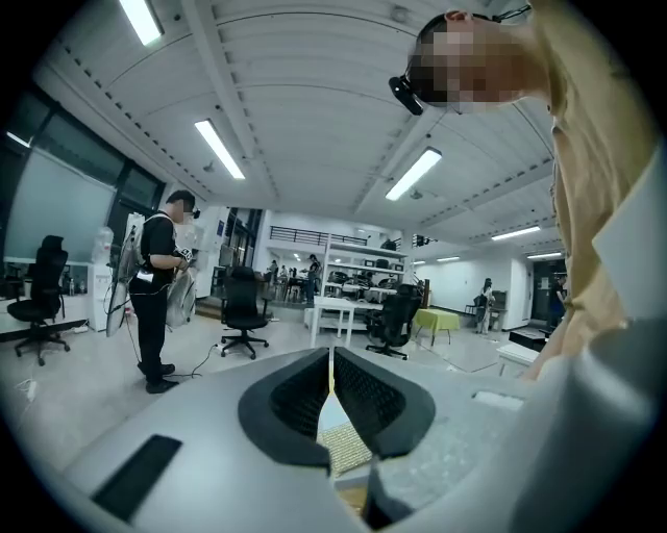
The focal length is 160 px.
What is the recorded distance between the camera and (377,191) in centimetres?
288.2

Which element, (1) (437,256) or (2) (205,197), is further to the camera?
(1) (437,256)

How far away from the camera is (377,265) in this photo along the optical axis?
11.319 feet

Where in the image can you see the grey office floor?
(73, 390)

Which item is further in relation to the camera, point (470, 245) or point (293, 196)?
point (470, 245)

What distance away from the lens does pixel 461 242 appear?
13.214 feet

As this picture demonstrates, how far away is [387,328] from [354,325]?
1.342m

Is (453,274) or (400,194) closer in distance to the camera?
(400,194)

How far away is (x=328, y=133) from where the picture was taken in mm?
1664

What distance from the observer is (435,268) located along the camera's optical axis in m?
5.601

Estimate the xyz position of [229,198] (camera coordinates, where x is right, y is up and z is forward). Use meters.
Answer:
(-2.678, 1.853, 3.424)

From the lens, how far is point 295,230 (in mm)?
5397

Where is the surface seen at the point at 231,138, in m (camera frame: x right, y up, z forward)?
(-1.503, 1.939, 1.677)

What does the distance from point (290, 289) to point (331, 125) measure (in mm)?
4500

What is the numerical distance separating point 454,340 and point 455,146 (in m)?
3.878

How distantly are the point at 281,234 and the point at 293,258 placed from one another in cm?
95.7

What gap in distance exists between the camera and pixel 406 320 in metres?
1.985

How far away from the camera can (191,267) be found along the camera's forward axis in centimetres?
283.2
